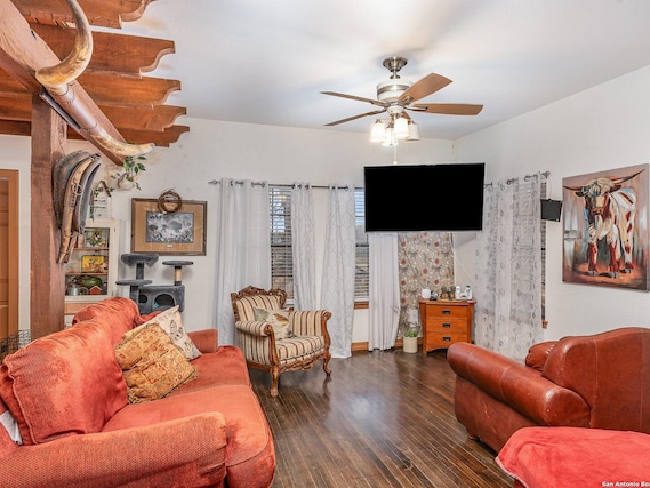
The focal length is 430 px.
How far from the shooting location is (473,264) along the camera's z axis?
5412 mm

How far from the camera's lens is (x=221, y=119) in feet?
15.9

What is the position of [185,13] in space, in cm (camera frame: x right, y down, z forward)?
(-83, -137, 258)

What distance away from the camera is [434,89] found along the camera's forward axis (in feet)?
8.90

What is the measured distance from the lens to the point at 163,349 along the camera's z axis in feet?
8.87

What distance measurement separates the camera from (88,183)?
2385 mm

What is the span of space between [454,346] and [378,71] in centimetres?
217

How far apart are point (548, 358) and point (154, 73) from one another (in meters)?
3.49

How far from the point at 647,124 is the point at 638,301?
1387mm

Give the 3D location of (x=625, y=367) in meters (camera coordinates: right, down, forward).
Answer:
(1.54, 0.63, 2.18)

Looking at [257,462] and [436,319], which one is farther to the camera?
[436,319]

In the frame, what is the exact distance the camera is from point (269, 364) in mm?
3930

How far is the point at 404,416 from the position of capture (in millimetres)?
3332

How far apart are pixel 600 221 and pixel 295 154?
3237 mm

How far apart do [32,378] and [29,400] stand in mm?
74

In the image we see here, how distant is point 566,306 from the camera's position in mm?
4047

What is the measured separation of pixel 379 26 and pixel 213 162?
108 inches

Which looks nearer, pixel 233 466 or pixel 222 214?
pixel 233 466

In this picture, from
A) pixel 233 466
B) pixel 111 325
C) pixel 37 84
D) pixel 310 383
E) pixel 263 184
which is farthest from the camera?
pixel 263 184

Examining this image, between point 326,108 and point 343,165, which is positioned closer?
point 326,108

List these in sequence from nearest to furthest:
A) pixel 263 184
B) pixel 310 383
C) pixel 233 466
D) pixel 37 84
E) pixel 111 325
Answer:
pixel 233 466 → pixel 37 84 → pixel 111 325 → pixel 310 383 → pixel 263 184

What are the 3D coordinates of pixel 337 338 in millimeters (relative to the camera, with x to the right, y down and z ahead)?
(152, 1139, 5189)

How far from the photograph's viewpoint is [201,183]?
486cm
